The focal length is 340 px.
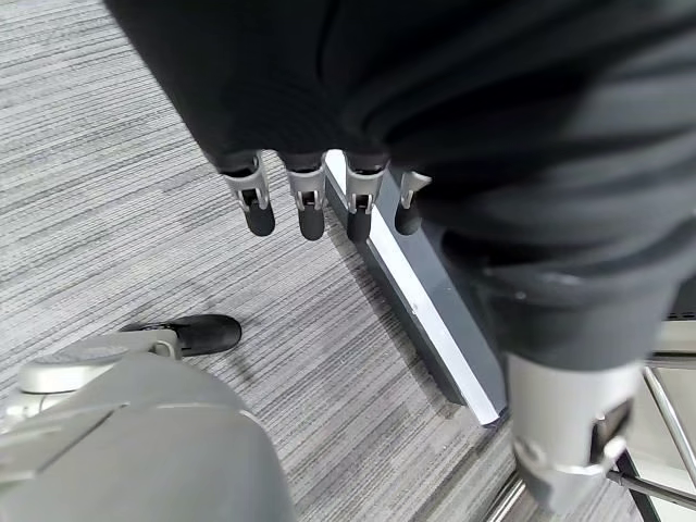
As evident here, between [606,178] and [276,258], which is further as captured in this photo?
[276,258]

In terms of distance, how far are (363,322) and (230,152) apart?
0.61 metres

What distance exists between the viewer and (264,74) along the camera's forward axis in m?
0.06

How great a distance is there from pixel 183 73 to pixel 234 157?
0.133ft

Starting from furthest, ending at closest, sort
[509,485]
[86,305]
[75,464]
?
[509,485]
[86,305]
[75,464]

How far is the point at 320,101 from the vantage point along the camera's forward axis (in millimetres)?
66

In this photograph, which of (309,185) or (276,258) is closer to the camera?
(309,185)

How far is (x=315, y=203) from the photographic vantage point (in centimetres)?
16.6

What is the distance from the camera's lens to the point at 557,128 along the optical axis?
4.3cm

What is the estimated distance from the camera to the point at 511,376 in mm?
80

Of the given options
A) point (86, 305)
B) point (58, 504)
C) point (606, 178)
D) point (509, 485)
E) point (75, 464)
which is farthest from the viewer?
point (509, 485)

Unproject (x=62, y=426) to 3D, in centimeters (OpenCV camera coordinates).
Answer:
(-14.0, 7.0, 16.1)

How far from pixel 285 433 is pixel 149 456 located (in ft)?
1.66

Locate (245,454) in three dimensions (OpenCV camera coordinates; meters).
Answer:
(-0.051, 0.081, 0.159)

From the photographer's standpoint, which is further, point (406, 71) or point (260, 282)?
point (260, 282)

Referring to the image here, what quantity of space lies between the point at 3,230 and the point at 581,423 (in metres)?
0.70

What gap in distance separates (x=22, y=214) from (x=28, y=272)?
0.09m

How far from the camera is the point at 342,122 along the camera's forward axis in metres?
0.07

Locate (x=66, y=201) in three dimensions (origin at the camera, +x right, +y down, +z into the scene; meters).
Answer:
(-0.444, -0.122, 0.521)

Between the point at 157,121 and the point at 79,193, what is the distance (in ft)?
0.56

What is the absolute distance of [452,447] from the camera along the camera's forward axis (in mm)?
734

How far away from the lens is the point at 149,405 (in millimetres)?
182

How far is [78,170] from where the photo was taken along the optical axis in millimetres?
532
